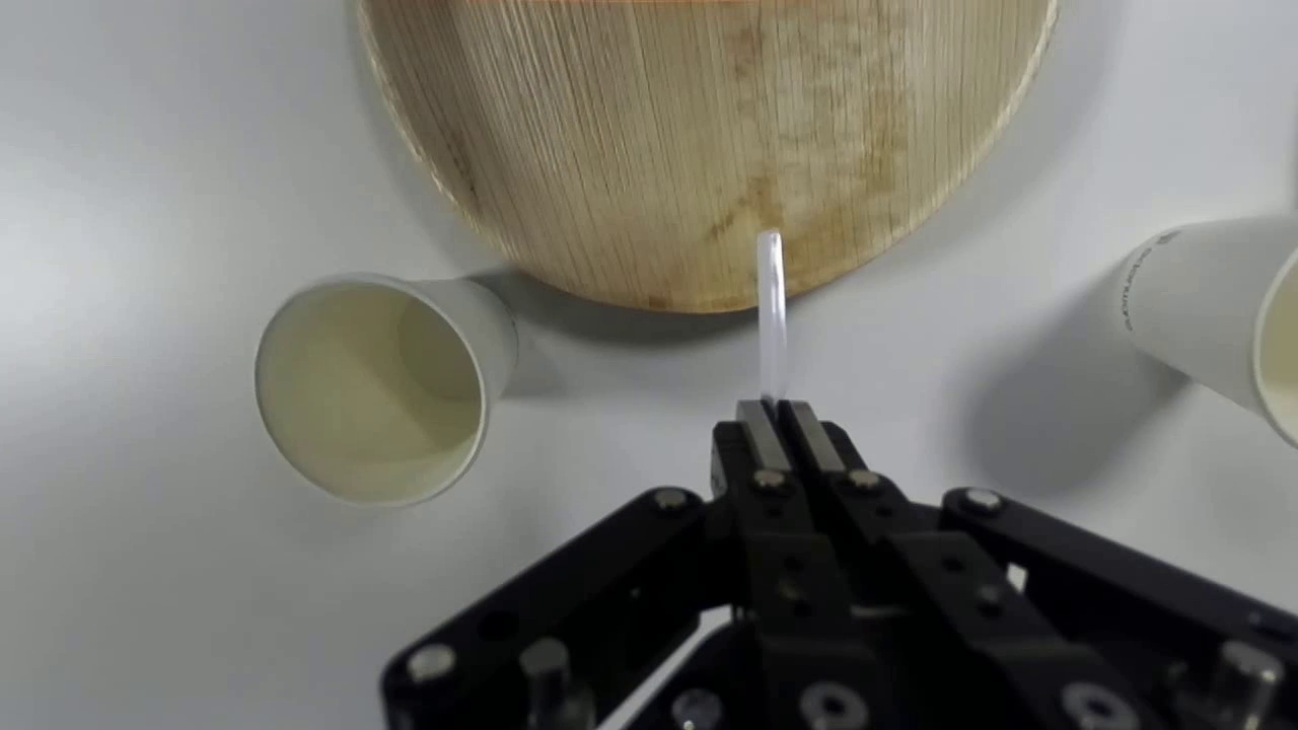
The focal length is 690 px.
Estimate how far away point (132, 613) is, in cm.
35.5
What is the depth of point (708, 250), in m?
0.278
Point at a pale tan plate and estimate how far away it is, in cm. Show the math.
Pixel: (633, 130)
Endpoints: (419, 156), (982, 156)
Size in pixels = 982 - 419 = 563 px
Actual size ~ 20.7 cm
Distance = focal length * actual size / size in pixels = 690 * 20.7 / 563 = 25.4 cm
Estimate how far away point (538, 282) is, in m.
0.298
